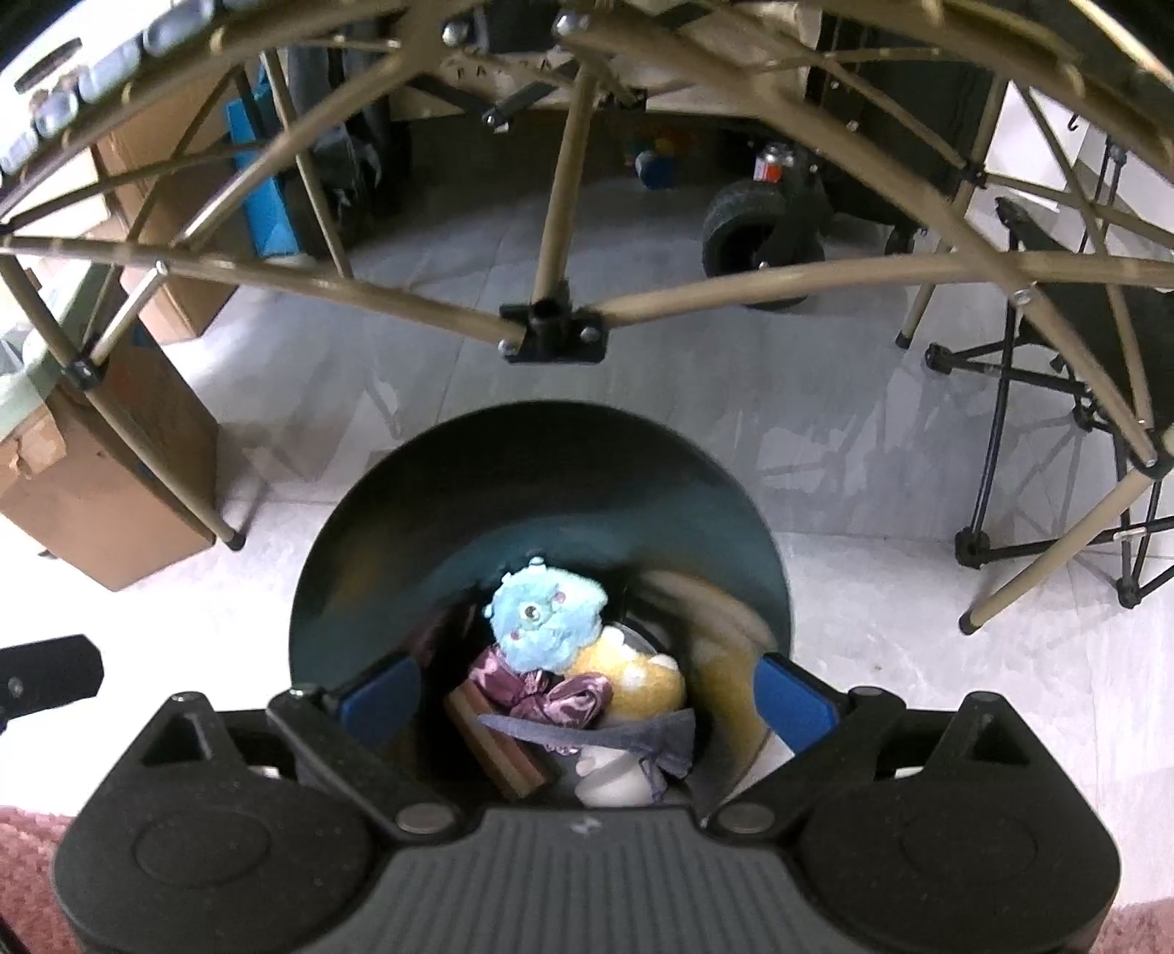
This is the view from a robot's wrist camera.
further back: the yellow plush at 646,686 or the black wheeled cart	the black wheeled cart
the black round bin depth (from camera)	13.8in
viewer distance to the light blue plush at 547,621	16.0in
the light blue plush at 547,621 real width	3.4in
